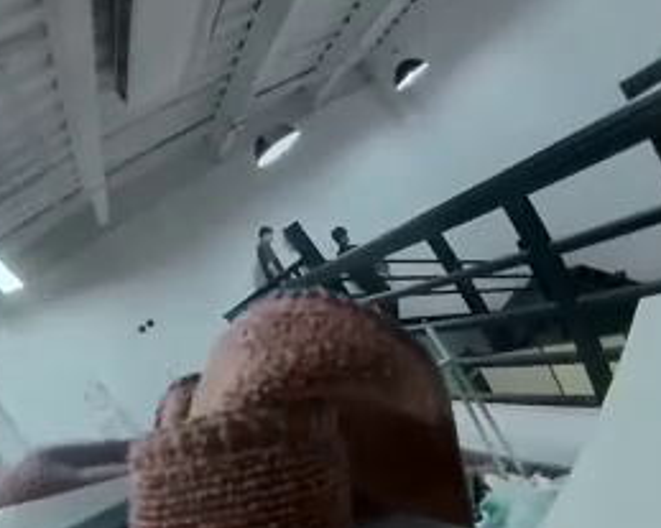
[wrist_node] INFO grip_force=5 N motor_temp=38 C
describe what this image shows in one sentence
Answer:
A tilted view looking up inside a high-ceilinged room, with a reddish-brown knitted or towel-like item filling the foreground, a dark-railed upper level with two people behind it, and hanging lamps above.
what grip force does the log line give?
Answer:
The logged grip force is 5 N.
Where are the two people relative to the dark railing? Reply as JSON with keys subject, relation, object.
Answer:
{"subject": "two people", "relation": "next to", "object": "dark railing"}
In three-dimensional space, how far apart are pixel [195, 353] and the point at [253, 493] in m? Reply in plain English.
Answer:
~4.66 m
